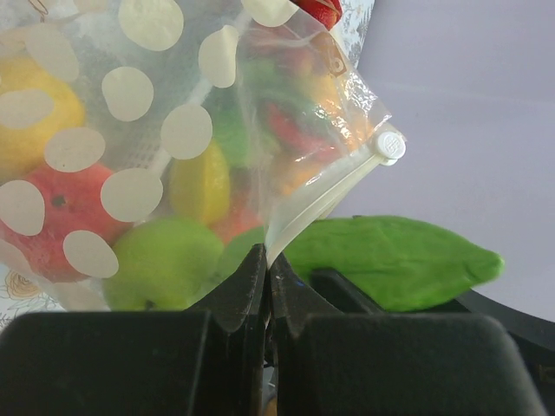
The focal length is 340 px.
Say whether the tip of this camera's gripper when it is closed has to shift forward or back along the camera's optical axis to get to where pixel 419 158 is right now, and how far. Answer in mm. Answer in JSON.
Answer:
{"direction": "forward", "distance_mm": 614}

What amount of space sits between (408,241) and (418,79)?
713 millimetres

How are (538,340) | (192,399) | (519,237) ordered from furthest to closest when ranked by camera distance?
(519,237) > (538,340) > (192,399)

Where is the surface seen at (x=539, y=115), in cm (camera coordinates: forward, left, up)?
(65.3, -52.3, 18.6)

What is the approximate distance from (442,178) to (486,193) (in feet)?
0.296

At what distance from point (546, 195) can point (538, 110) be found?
6.53 inches

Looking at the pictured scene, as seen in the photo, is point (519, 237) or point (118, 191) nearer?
point (118, 191)

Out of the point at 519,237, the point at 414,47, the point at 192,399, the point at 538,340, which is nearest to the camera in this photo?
the point at 192,399

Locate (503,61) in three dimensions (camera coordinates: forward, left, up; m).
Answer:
(0.678, -0.470, 0.303)

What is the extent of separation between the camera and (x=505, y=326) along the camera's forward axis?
6.40 inches

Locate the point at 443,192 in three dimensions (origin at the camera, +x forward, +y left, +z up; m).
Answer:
(0.742, -0.379, 0.040)

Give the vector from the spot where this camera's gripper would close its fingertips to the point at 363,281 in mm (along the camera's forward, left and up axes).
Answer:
(26, -49, -18)

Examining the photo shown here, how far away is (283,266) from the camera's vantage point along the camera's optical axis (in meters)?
0.113

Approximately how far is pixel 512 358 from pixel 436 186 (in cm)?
79.9

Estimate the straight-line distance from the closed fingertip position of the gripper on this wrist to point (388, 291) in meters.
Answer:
0.070

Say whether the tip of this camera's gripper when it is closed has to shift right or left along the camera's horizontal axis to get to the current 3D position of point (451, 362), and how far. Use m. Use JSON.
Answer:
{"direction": "right", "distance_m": 0.017}

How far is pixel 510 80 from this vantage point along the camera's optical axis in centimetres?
67.4

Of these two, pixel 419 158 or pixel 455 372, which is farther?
pixel 419 158

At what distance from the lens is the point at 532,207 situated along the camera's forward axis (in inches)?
26.14

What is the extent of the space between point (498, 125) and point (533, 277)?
1.030 ft

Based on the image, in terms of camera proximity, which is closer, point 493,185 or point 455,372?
point 455,372

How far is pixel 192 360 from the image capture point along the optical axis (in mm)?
30

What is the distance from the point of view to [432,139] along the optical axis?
0.749m

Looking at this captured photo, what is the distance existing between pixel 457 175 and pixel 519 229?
0.158m

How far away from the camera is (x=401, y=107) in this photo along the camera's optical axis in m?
0.778

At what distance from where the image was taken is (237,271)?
0.350ft

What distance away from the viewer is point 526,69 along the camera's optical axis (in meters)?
0.660
